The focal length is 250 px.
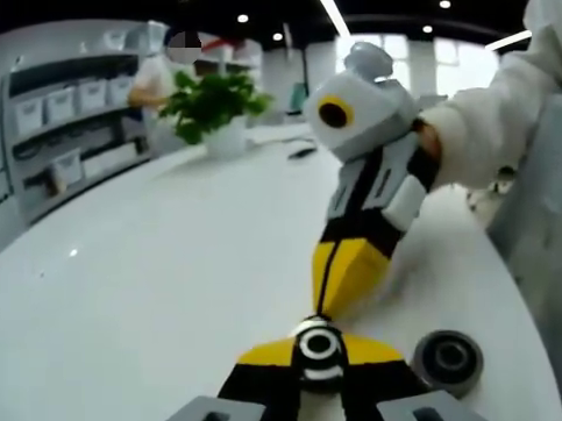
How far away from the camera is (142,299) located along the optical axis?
0.193 m

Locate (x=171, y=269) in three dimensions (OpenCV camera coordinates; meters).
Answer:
(-0.115, 0.059, 0.235)

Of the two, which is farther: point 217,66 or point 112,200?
point 217,66

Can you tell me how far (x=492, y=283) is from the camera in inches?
5.64

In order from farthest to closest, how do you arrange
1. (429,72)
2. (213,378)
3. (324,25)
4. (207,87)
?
(324,25), (429,72), (207,87), (213,378)

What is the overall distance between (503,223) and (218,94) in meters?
0.729

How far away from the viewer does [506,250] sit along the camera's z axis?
7.15 inches

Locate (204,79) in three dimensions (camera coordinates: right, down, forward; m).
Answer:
(-0.252, -0.410, 0.677)

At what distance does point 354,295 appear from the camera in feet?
0.420

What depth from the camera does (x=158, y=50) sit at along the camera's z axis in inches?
80.31

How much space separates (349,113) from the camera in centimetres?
16.1

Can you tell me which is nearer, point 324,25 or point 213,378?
point 213,378

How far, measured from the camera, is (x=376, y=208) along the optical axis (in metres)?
0.137

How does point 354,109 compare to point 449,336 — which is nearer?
point 449,336

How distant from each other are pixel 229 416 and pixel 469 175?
0.838 feet

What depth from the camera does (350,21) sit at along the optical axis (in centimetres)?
369.4

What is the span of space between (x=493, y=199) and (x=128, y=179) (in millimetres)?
2778

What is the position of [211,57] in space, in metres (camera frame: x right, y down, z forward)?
(-1.050, -2.145, 2.918)

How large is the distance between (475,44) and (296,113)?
449.2 centimetres

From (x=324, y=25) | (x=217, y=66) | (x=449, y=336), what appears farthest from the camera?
(x=324, y=25)

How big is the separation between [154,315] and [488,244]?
32.7 cm

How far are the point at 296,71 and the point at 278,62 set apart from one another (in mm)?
461

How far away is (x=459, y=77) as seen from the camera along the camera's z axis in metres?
3.405
